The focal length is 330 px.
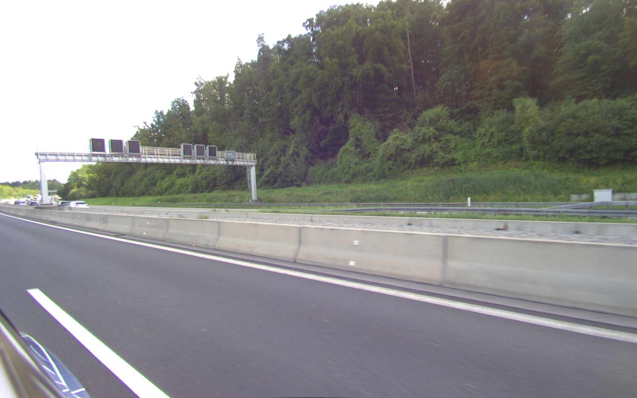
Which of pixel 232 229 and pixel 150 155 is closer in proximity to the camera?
pixel 232 229

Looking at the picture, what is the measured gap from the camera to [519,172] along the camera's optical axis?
123ft

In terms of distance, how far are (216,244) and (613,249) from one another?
9061 millimetres

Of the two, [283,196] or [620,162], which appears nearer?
[620,162]

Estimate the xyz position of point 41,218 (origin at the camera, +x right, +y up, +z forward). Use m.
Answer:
(-23.55, -1.73, 28.70)

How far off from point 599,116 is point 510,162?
918cm

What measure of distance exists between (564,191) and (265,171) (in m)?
52.9

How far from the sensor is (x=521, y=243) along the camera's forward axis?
16.3ft

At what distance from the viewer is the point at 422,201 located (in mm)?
37857

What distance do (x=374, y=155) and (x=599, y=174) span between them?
2977cm

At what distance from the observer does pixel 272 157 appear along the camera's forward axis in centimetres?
6942

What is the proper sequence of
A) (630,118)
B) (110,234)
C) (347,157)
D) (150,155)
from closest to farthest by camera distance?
(110,234), (630,118), (150,155), (347,157)

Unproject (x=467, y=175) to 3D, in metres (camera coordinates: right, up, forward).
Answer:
(19.08, 2.67, 40.98)

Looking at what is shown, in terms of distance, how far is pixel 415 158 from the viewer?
46.1 meters

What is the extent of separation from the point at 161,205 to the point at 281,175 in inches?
1366

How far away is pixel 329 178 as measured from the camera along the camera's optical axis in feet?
188

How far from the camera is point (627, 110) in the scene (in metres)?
33.6

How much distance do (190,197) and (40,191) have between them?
43.0 metres

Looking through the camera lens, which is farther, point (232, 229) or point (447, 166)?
point (447, 166)

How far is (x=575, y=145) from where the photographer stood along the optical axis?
34634 mm

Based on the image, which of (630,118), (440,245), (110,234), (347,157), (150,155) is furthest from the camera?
(347,157)

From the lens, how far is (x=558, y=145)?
35594 mm

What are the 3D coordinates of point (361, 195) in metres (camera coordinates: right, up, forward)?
(6.30, 0.32, 43.67)
